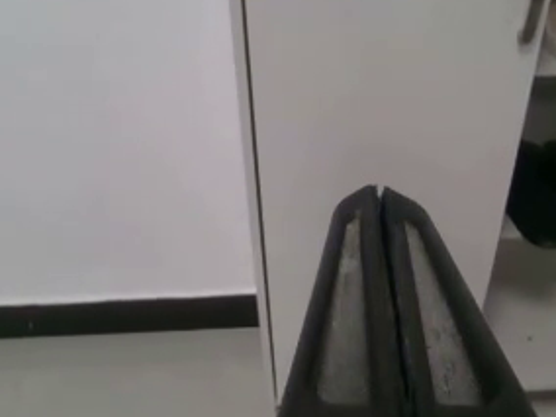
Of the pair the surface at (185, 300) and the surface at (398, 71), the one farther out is the surface at (185, 300).
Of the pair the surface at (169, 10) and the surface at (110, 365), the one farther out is the surface at (110, 365).
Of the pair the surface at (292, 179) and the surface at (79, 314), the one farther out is the surface at (79, 314).
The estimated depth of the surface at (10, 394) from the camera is 93.8 cm.
